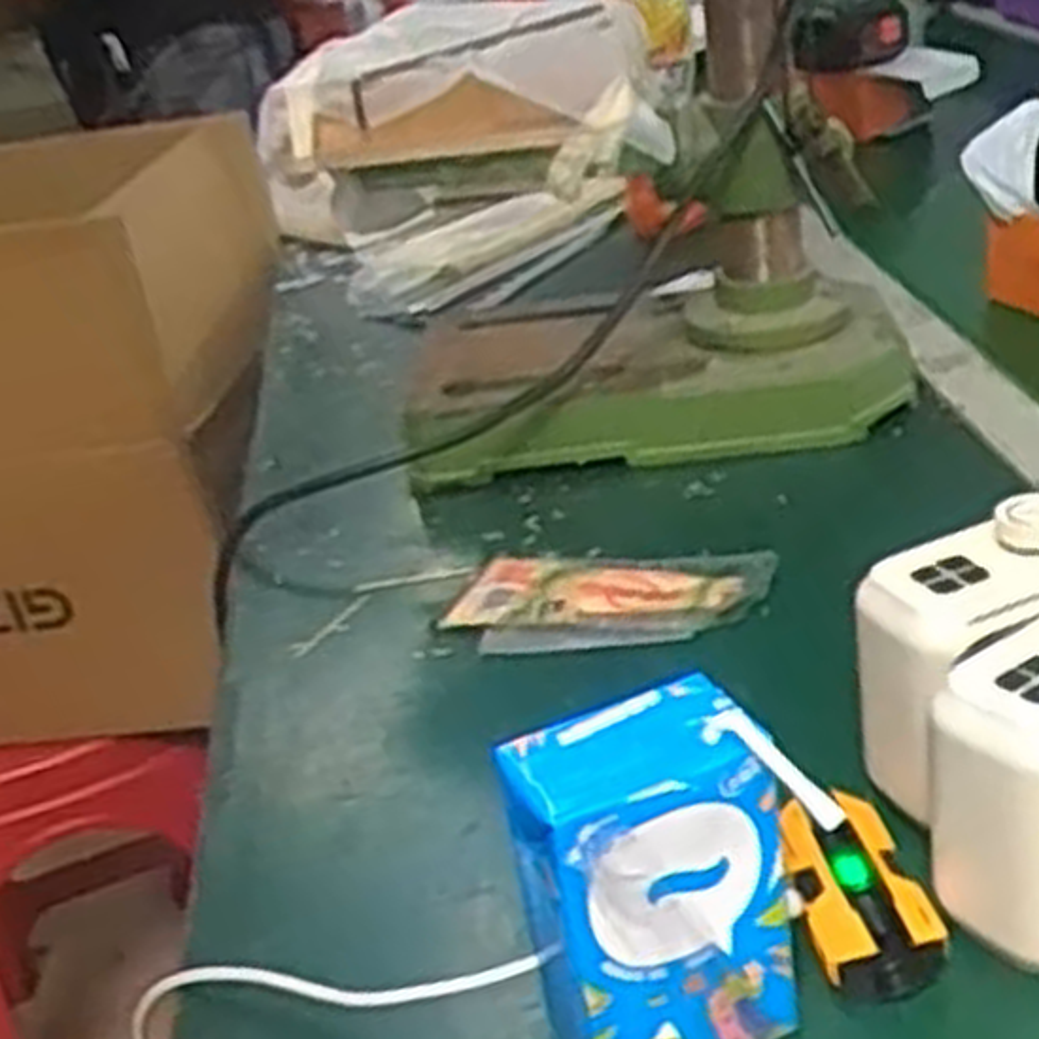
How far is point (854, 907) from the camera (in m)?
0.461
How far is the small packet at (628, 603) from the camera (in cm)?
68.6
